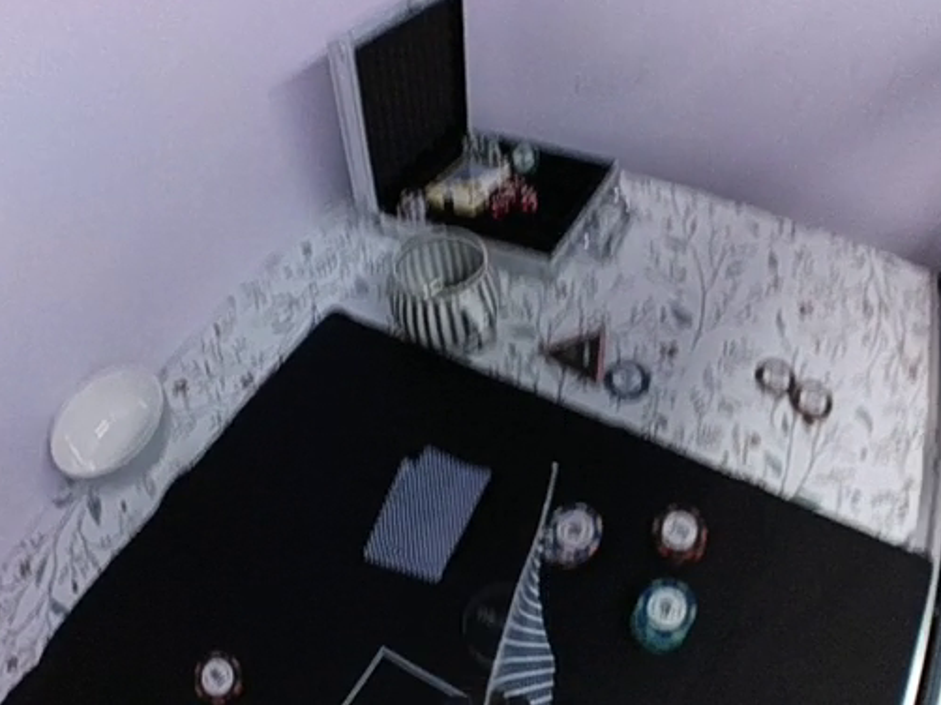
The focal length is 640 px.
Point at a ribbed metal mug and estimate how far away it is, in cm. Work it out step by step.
Location: (445, 297)
Edges: (390, 291), (499, 291)
Span in the image = 499 − 390 = 109 px
Actual span ≈ 9.4 cm
Distance = focal length × actual span / span in the image = 640 × 9.4 / 109 = 55.2 cm
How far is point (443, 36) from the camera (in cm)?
63.3
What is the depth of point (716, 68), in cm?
64.1
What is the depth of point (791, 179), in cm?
69.3
